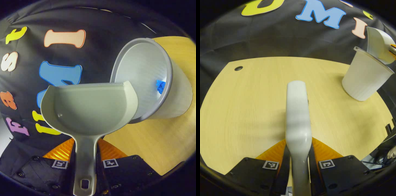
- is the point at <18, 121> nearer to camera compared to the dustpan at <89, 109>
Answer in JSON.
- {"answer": false}
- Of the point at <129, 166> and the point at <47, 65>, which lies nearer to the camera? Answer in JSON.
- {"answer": "point at <129, 166>"}
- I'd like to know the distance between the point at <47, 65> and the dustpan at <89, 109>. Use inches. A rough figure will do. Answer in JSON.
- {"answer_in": 16}
